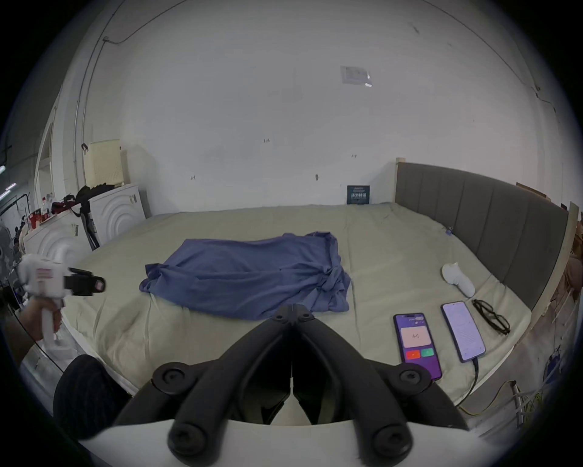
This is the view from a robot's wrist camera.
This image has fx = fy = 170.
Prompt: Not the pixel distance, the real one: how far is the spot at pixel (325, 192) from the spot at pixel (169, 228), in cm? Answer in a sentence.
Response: I get 107.6 cm.

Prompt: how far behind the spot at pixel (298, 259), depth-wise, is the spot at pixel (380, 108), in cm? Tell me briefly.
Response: About 40.4 cm.

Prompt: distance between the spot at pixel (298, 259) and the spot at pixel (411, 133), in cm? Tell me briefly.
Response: 130.9 cm

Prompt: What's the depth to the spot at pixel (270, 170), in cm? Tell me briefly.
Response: 116.9 cm or so.

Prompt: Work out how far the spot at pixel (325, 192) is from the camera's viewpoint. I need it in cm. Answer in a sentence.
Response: It's about 121.0 cm away.

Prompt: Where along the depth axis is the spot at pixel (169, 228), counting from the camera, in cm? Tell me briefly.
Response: Roughly 88.1 cm.

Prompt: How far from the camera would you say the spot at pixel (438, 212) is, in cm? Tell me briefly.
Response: Approximately 61.8 cm.

